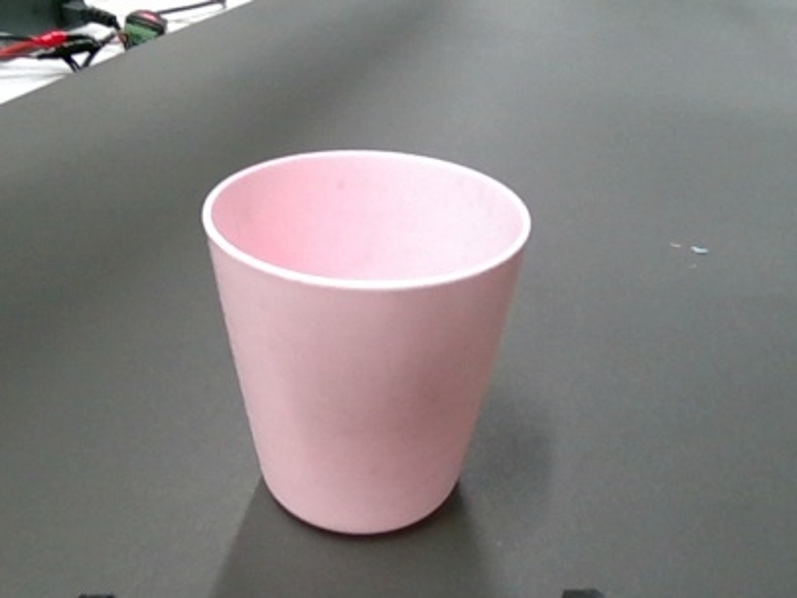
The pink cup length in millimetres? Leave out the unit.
100
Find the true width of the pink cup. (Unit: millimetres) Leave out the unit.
61
